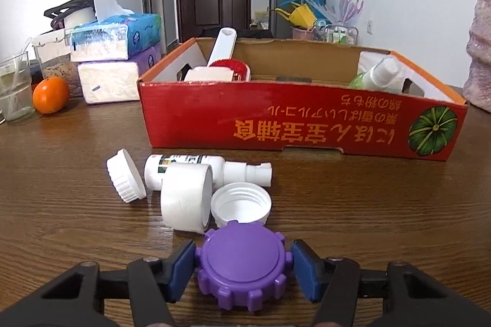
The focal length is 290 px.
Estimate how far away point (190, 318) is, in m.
0.143
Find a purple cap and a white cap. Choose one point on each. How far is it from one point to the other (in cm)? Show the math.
Purple cap: at (245, 262), depth ≈ 13.6 cm
White cap: at (126, 180), depth ≈ 19.3 cm
Offset in the image plane ≈ 9.2 cm
Depth offset = 19.3 - 13.6 = 5.7 cm
Total distance = sqrt(offset in the image plane^2 + depth offset^2) = sqrt(9.2^2 + 5.7^2) = 10.8 cm
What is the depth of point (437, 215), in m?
0.201
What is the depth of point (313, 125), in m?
0.252
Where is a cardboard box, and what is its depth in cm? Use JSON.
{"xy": [277, 110], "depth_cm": 24.5}
